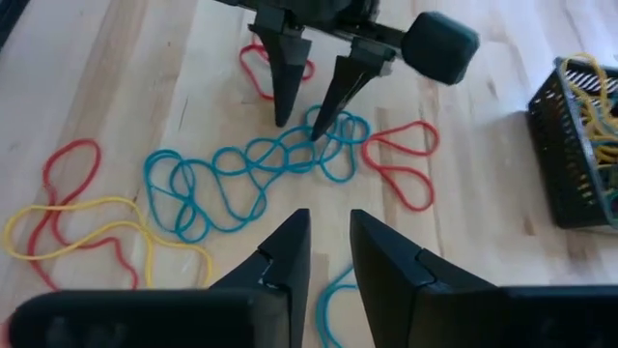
More than 9 centimetres between the camera and the point at (132, 197)? Yes
In this picture, how far from the camera is the point at (523, 145)? (in cm) Reply in plain English. I'd say 29.7 centimetres.
How far is the black ribbed bin @ (575, 145) from me, looking through this camera? (in cm) Reply in plain English. The black ribbed bin @ (575, 145) sits about 24.7 centimetres away.
What's the depth of the point at (181, 50) in this frame? (in cm) Reply in plain English. About 28.2 centimetres.
Would you say the point at (490, 262) lies more than 10 centimetres from where the camera is? Yes
what depth is the point at (331, 172) at
(in cm) Reply in plain English. I'd estimate 25.5 centimetres.
Less than 26 centimetres between the lens and the point at (602, 59)? No
depth from camera for the point at (298, 265)
(in cm) Reply in plain English. I'd say 6.8 centimetres.
